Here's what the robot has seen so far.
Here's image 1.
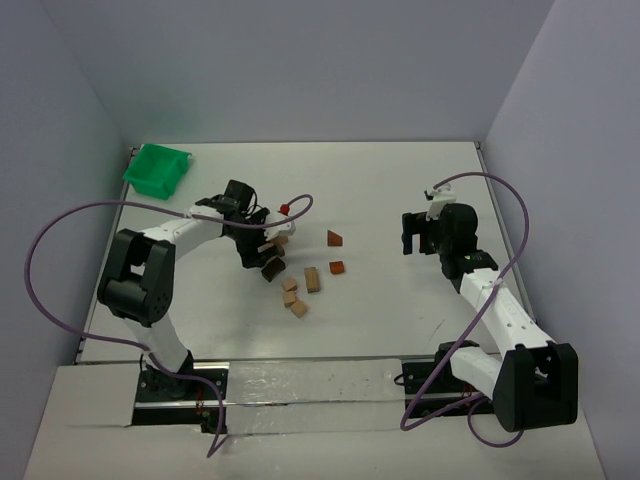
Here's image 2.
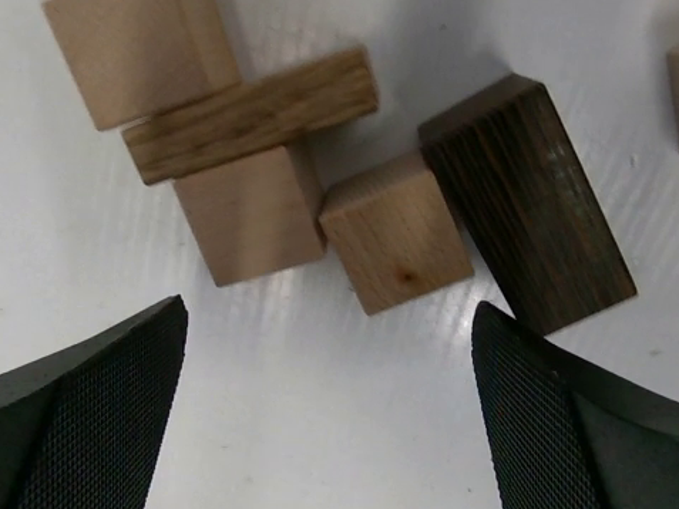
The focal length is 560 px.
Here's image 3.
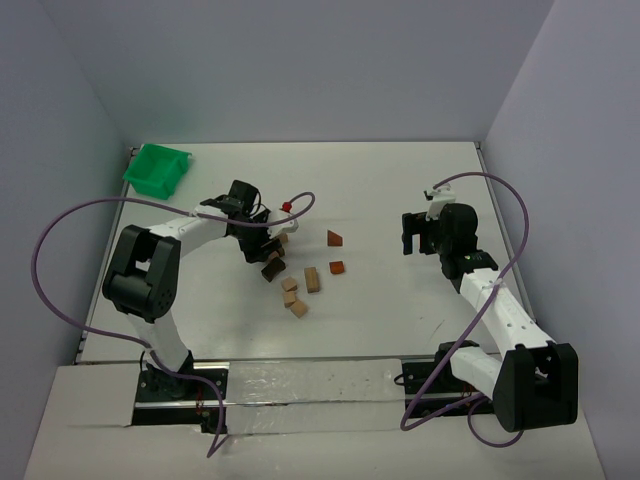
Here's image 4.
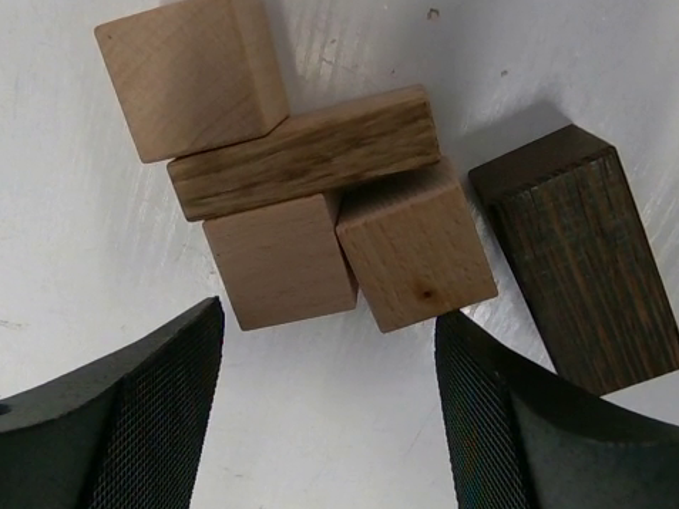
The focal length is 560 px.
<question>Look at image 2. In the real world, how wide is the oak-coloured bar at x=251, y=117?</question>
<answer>Approximately 0.6 inches</answer>
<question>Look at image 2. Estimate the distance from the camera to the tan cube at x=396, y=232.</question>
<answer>Approximately 5.2 inches</answer>
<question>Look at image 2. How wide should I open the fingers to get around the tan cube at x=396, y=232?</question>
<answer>Approximately 1.2 inches</answer>
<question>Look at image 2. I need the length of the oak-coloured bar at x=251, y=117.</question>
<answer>Approximately 2.3 inches</answer>
